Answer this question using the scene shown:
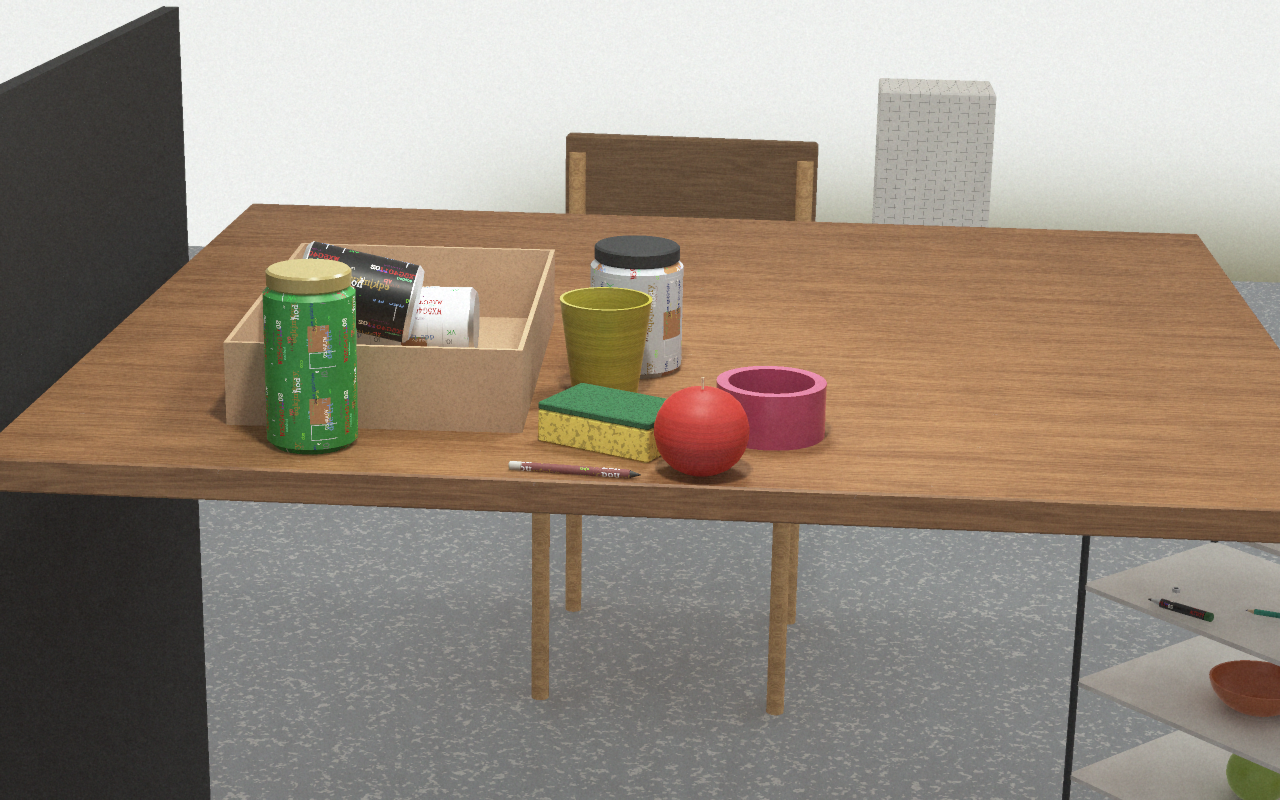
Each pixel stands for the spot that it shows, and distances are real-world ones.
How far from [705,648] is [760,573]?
0.37m

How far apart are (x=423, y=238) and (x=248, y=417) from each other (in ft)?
2.42

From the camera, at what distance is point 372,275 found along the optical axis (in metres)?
2.14

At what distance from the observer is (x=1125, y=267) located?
2.65m

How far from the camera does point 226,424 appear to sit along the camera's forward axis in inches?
79.97

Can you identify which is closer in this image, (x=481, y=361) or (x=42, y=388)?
(x=481, y=361)

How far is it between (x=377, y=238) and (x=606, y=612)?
1.50 m

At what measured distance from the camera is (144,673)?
9.206ft

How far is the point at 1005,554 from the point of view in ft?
14.46

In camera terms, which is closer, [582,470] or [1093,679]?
[582,470]

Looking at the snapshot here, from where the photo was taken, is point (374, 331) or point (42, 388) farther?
point (42, 388)

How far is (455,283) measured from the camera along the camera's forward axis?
2374 millimetres

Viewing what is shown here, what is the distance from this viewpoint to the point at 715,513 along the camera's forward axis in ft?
6.24

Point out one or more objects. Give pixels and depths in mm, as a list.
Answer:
- sponge (601, 421): 1963 mm
- pen (572, 469): 1914 mm

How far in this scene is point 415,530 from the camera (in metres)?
4.48

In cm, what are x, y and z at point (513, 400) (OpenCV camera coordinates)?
(-11.0, 0.0, 201.5)

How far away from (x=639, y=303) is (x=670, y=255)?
0.215 ft

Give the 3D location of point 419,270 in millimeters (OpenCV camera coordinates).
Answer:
(-205, -120, 2154)
